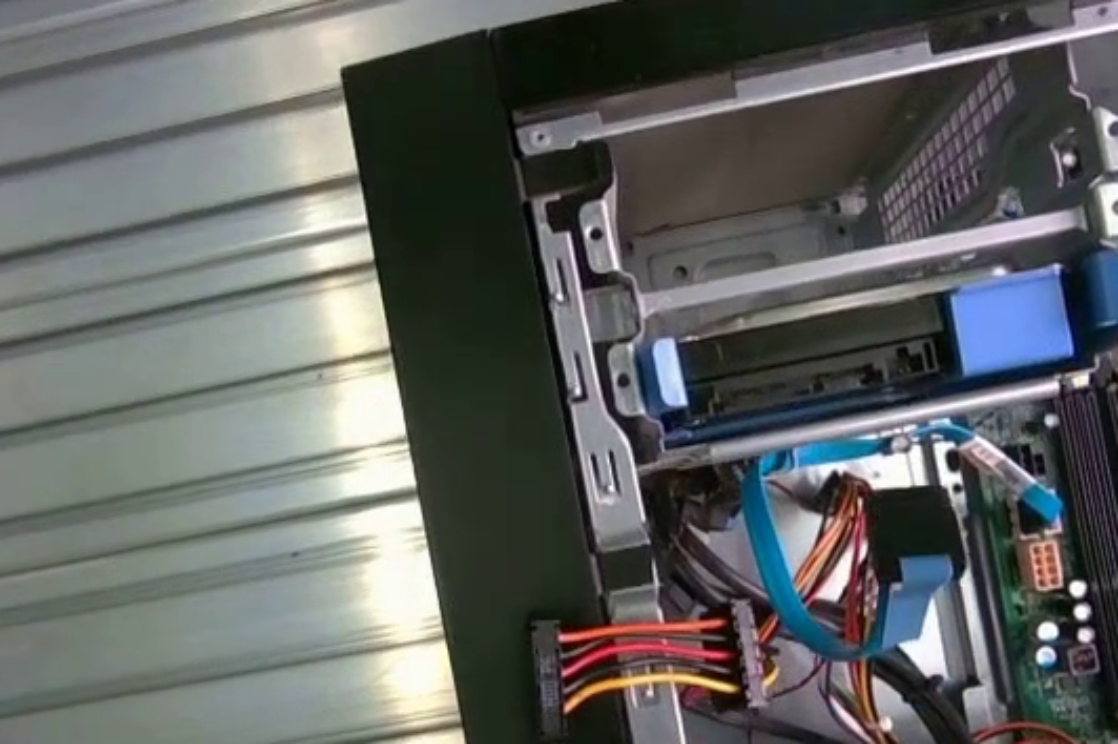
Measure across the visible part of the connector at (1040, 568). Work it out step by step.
Real size ≈ 2.0 cm
Edge pixels: (1036, 540), (1045, 592)
Size in the image = √((1045 − 1036)² + (592 − 540)²) = 53 px
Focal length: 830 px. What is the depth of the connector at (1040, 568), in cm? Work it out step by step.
Depth = focal length × real size ÷ size in the image = 830 × 2.0 ÷ 53 = 31.3 cm
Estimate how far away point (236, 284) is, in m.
0.367
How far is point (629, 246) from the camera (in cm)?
35.1
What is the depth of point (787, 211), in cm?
35.0
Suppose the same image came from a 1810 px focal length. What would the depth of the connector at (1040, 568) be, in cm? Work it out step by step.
Depth = focal length × real size ÷ size in the image = 1810 × 2.0 ÷ 53 = 68.3 cm
